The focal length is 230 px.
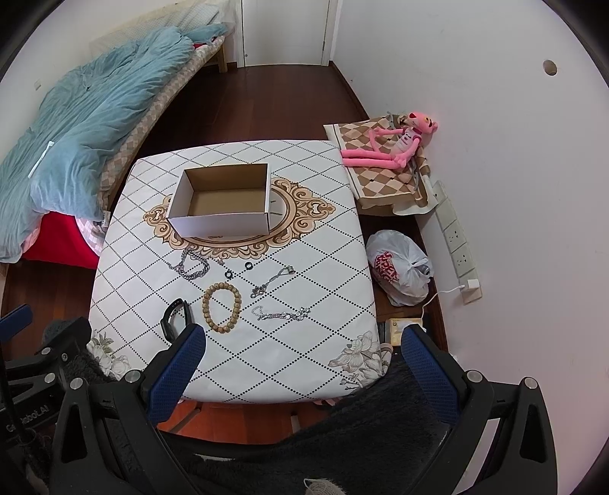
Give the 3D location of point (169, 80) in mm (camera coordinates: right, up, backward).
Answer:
(-635, 853, -741)

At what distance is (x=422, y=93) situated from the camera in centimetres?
67.8

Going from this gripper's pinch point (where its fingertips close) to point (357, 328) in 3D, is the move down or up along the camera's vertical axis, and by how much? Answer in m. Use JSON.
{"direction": "down", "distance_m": 0.078}

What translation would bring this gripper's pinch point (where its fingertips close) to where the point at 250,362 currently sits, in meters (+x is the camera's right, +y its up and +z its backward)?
(-0.082, -0.124, -0.205)

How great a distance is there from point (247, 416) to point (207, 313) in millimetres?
525

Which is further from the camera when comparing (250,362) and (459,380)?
(250,362)

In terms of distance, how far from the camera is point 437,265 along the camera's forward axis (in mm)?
783

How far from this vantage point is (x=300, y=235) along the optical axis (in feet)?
1.422

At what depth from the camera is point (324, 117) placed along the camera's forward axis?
134.9cm

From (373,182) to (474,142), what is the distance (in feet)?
1.330

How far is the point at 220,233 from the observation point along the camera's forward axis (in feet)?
1.354

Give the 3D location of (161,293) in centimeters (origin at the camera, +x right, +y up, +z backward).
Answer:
(-25.6, -6.2, -36.7)

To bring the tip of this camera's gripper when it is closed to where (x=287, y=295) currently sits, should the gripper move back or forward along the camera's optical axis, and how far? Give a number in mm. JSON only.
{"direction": "forward", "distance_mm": 255}

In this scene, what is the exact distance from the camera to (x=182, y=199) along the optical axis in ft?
1.337

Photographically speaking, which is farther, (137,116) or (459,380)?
(137,116)

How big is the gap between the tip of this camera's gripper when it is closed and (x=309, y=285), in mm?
265

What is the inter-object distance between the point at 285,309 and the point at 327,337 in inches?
3.23

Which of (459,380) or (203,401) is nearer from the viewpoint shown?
(459,380)

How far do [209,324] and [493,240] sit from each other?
2.369ft

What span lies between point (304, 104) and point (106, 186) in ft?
4.586

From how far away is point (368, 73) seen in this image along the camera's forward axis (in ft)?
3.613

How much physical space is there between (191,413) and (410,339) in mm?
836

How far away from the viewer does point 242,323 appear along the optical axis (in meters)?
0.359

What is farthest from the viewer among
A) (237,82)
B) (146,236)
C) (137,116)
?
(237,82)

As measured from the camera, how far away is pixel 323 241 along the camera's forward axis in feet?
1.414

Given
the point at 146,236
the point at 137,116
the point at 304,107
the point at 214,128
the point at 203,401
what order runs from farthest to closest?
1. the point at 304,107
2. the point at 214,128
3. the point at 137,116
4. the point at 146,236
5. the point at 203,401

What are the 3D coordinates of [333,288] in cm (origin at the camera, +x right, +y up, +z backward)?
(5.2, -4.9, -39.5)
